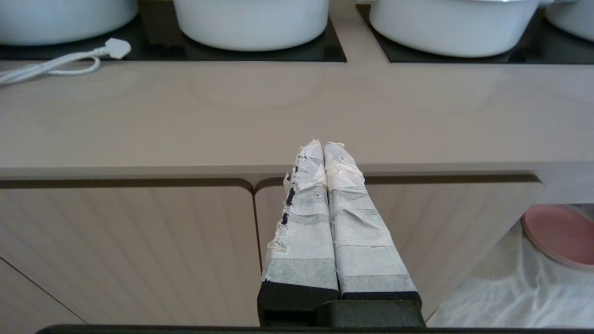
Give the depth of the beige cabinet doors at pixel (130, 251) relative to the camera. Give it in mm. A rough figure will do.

About 424 millimeters.

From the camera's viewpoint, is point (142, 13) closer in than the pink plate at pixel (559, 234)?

Yes.

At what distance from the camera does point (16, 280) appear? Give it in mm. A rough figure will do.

About 462 millimeters.

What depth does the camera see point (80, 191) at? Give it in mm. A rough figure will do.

About 332 millimeters.

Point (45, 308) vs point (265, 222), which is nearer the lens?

Point (265, 222).

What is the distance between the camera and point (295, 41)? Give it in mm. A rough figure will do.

About 535 millimeters.

